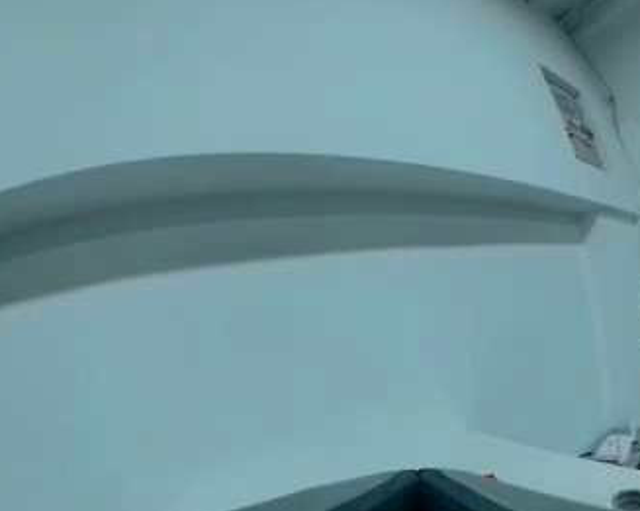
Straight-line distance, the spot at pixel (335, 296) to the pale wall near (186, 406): 0.406 meters.
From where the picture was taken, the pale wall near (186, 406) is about 0.573 meters away.
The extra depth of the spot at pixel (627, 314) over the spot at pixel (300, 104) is 0.248 meters.
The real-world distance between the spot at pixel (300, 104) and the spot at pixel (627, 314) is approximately 1.605 meters.
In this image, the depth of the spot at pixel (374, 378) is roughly 0.671 meters.
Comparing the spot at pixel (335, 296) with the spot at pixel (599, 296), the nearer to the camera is the spot at pixel (335, 296).
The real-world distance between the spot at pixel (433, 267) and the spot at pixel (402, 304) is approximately 0.154 meters.
